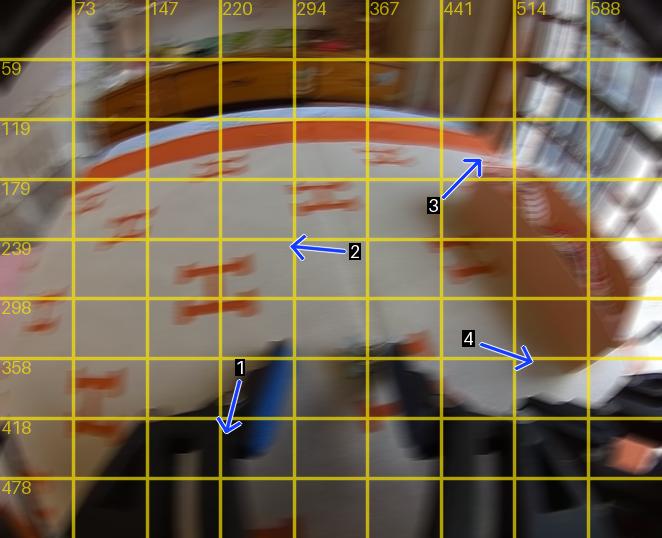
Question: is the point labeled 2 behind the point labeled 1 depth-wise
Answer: Yes.

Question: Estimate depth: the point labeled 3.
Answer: 30.0cm.

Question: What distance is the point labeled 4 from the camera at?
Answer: 12.6cm.

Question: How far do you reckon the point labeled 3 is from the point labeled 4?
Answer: 28.0cm.

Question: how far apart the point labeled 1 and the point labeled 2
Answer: 12.6cm.

